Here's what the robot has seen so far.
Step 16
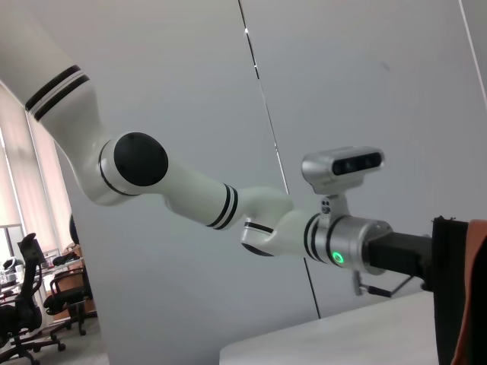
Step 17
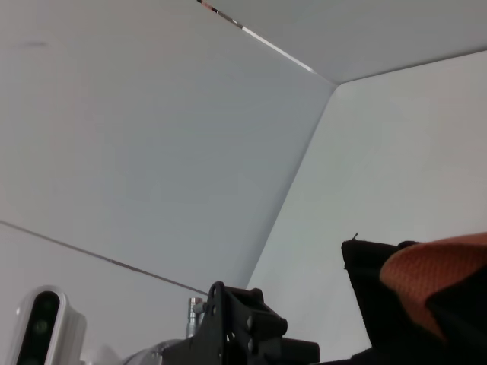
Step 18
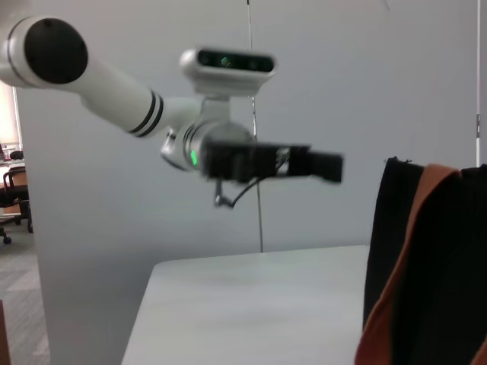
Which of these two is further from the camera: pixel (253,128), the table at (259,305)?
Pixel (253,128).

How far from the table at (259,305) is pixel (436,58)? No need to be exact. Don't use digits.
Fifty-four centimetres.

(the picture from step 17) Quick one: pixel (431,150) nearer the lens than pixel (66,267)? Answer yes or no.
Yes.

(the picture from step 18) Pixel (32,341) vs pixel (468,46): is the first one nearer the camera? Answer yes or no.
No.

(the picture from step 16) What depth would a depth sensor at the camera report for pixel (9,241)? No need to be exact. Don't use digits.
Four hundred thirty-eight centimetres.

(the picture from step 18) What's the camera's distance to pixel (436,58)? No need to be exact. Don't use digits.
Eighty-one centimetres.

